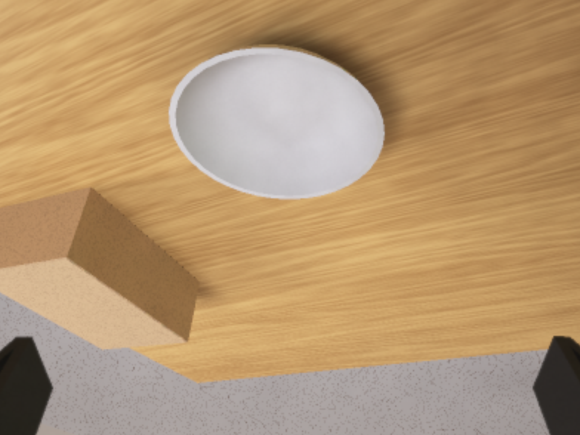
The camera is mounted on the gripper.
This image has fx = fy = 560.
Need the camera-distance difference: the box seen at [88, 271] minus the bowl seen at [277, 122].
Answer: around 0.053 metres
Find the depth of the spot at [218, 210].
Answer: around 0.368 metres
The spot at [227, 34] or the spot at [311, 135], farther from camera?
Answer: the spot at [311, 135]
Looking at this photo, what's the depth of the spot at [135, 73]?
Answer: around 0.276 metres
Depth check: which is nearer the camera, the spot at [568, 308] or the spot at [160, 114]?
Answer: the spot at [160, 114]
What distance separates the bowl seen at [277, 122] from the box seen at [88, 271]?
Answer: around 0.152 metres
Camera distance of the spot at [209, 164]?
Answer: around 0.295 metres
